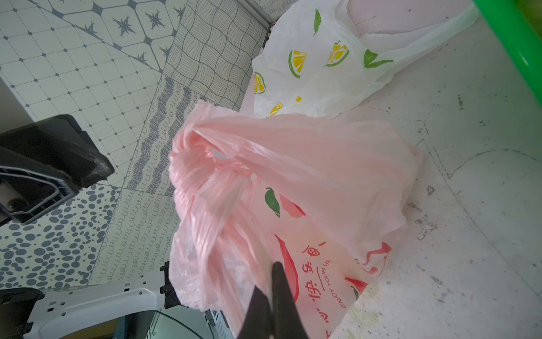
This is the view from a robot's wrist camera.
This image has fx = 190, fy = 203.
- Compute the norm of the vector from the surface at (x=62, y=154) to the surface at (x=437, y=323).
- 0.423 meters
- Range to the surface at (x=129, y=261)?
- 0.665 meters
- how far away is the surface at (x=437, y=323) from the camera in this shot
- 0.207 meters
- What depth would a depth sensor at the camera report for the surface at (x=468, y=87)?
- 0.236 meters
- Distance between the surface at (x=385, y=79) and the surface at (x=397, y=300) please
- 0.296 meters
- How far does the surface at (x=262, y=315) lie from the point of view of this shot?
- 0.064 meters
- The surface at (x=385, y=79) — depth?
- 0.304 meters
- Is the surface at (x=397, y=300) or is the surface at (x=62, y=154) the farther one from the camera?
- The surface at (x=397, y=300)
